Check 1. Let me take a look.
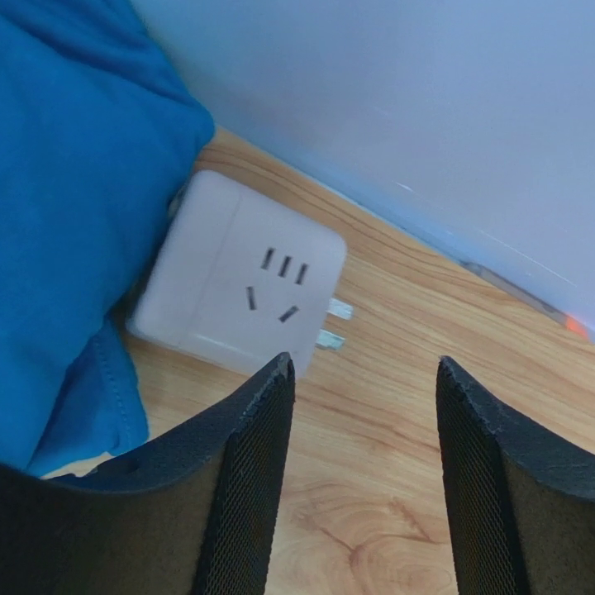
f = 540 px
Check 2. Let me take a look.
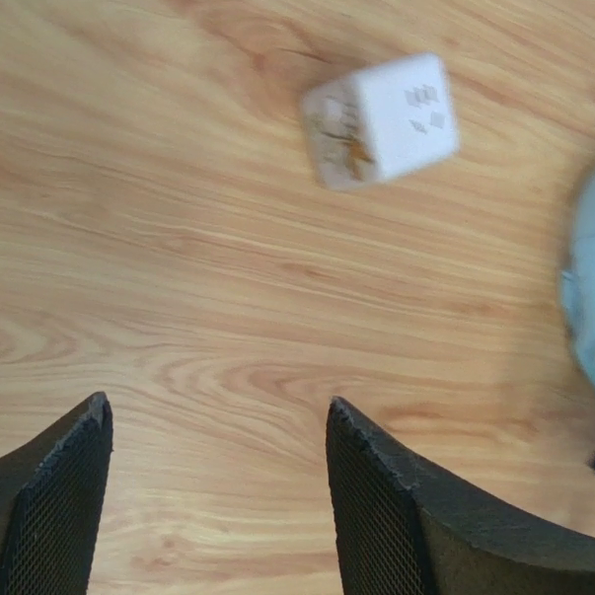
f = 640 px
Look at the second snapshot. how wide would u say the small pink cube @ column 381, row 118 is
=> The width of the small pink cube @ column 381, row 118 is 79 millimetres.
